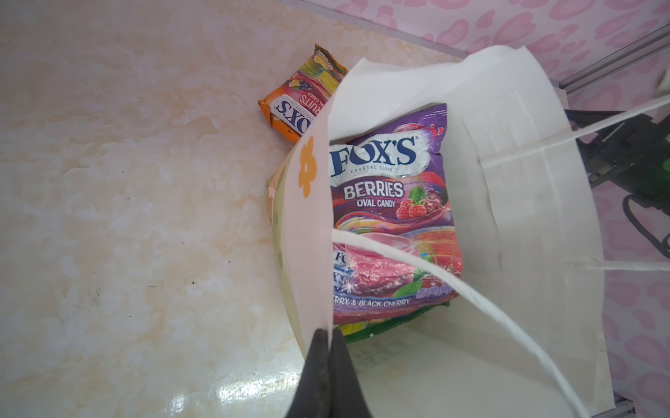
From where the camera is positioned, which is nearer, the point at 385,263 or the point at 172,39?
the point at 385,263

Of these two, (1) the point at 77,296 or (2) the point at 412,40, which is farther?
(2) the point at 412,40

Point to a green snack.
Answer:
(384, 324)

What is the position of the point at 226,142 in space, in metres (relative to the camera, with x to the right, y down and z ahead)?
(-0.141, -0.084, 0.322)

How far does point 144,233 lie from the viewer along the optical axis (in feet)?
0.92

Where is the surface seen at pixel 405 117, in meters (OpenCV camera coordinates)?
(0.059, -0.065, 0.179)

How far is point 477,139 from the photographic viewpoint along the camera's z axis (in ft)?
0.65

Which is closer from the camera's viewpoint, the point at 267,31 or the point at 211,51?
the point at 211,51

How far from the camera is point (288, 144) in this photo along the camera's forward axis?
35.0 cm

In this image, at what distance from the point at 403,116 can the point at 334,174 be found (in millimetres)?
67

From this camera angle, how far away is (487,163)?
20.0cm

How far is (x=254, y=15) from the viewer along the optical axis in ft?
1.17

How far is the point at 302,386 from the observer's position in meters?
0.07

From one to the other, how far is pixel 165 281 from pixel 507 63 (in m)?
0.38

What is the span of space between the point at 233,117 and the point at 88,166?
0.17m

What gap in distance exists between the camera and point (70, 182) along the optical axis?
264mm

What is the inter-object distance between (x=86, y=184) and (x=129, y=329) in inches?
6.44

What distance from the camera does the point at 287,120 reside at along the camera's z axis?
326 millimetres
